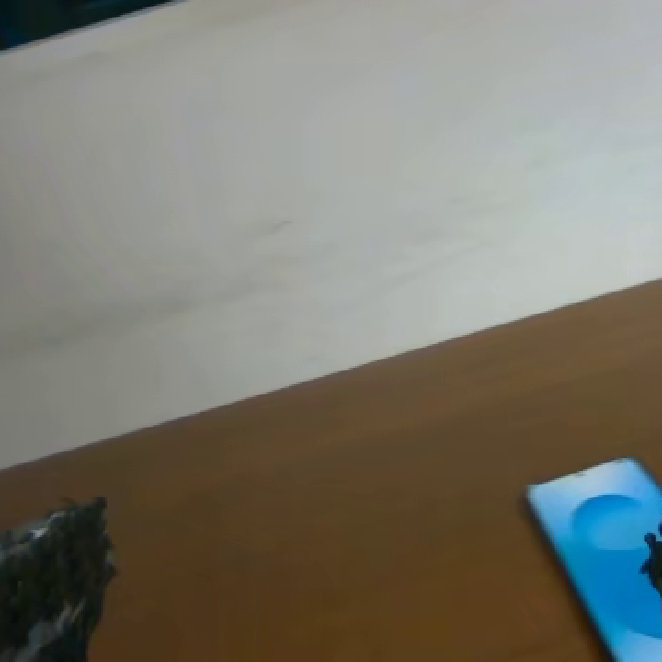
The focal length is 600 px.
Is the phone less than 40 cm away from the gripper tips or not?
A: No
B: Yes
B
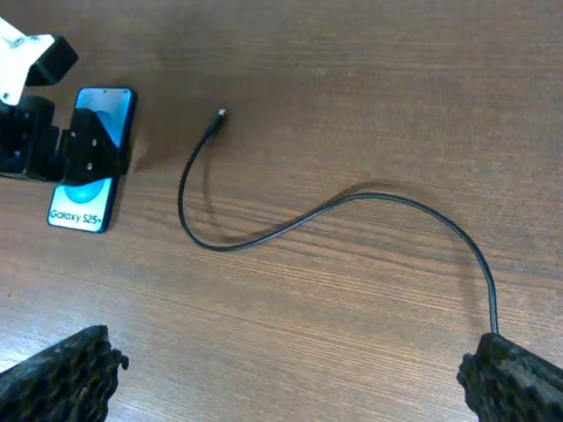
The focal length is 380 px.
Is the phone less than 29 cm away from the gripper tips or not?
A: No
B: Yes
A
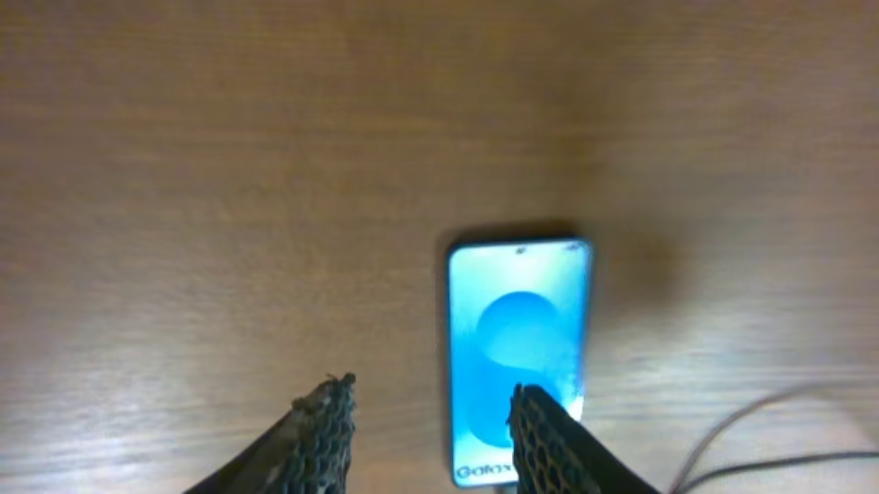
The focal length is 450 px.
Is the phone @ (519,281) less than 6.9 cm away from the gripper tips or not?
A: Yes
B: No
B
